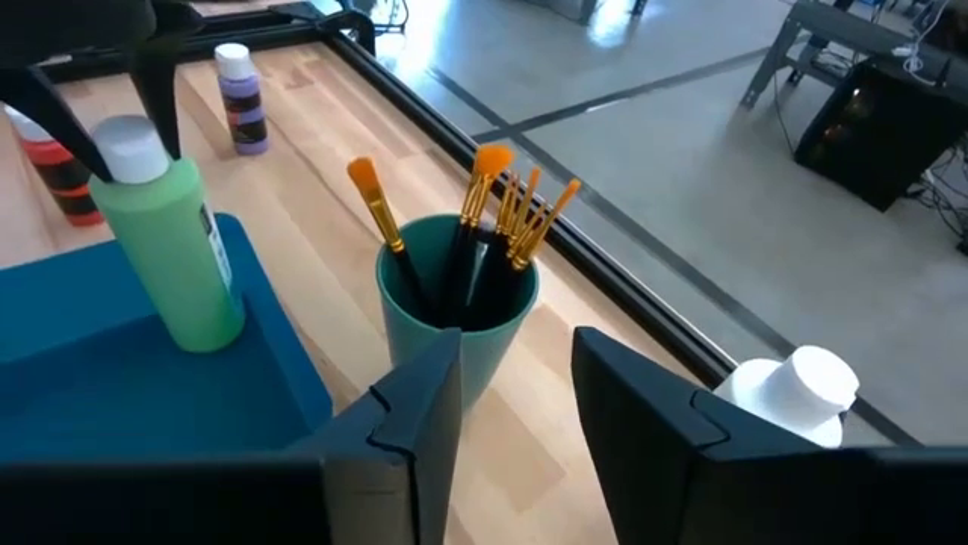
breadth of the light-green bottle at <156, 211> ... 4.8 centimetres
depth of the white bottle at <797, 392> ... 19.6 centimetres
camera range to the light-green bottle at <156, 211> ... 24.5 centimetres
